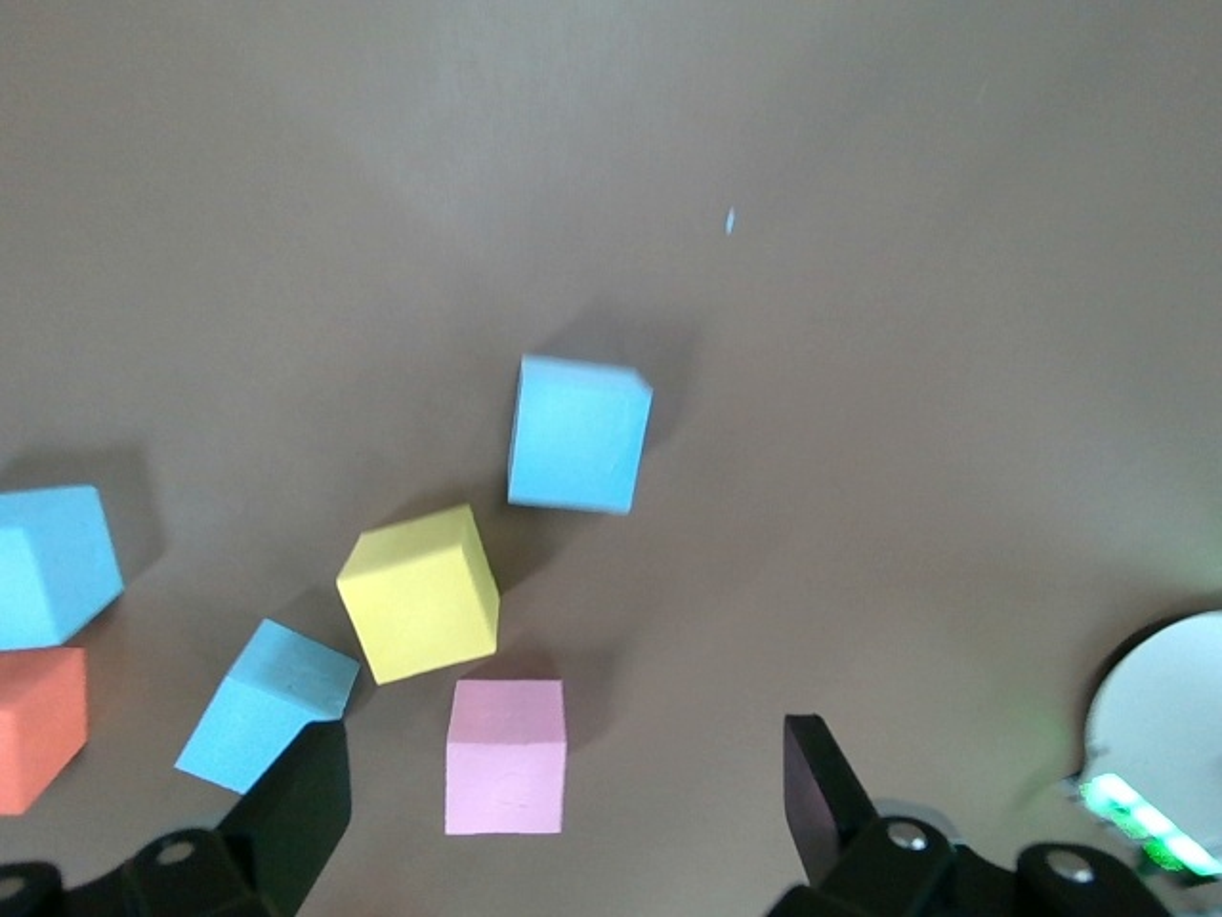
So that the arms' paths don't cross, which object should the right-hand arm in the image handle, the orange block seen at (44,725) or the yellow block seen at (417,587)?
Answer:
the yellow block
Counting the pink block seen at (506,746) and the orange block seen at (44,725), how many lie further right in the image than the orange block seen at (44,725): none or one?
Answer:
one
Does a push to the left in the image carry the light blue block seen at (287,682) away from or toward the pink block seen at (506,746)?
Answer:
away from
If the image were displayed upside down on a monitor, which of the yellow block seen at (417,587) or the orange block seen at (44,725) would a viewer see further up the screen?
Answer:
the orange block
